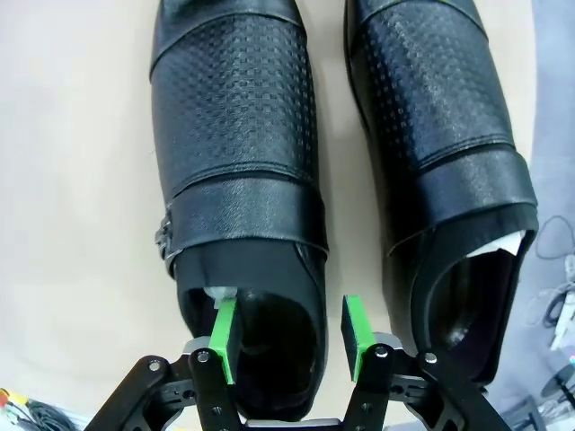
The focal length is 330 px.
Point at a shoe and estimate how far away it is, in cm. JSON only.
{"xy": [243, 233], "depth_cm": 11.2}
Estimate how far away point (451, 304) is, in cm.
17.6
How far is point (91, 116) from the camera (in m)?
0.180
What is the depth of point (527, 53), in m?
0.160
